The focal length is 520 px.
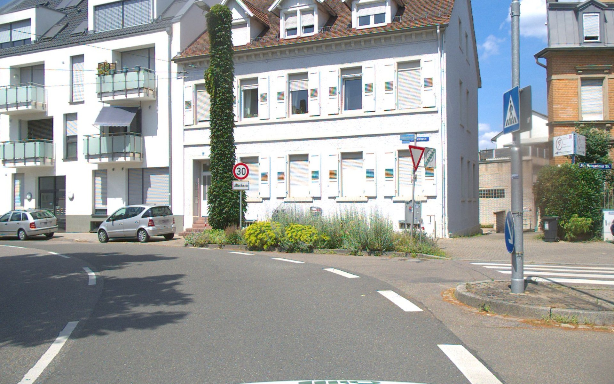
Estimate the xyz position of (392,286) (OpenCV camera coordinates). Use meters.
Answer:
(1.36, 1.56, 8.72)

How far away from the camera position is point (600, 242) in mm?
18953

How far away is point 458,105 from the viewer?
24.6m

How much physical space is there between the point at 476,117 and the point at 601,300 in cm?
2492

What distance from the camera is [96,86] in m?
28.4

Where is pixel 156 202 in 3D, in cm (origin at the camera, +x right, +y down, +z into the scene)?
(-813, 66, 2694)

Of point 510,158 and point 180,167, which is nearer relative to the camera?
point 180,167

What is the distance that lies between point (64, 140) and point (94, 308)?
2486 centimetres

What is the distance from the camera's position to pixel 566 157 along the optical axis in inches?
913

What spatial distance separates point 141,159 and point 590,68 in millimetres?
22055

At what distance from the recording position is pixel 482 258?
1402 cm

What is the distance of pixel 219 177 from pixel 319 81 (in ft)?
22.8

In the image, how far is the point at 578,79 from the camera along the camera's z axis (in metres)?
23.3

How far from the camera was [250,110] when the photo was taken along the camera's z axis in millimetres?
25648

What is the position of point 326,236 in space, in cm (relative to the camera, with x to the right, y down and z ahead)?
(46, 137, 1585)

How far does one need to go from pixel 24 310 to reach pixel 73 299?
2.99 feet

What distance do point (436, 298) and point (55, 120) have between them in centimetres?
2783

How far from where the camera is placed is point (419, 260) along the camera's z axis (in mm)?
13448

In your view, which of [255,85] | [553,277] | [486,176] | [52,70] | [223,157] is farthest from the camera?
[486,176]

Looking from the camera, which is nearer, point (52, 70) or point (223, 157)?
point (223, 157)

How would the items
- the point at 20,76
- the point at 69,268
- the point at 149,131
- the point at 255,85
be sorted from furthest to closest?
the point at 20,76 → the point at 149,131 → the point at 255,85 → the point at 69,268

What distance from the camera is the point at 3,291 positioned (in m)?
8.83
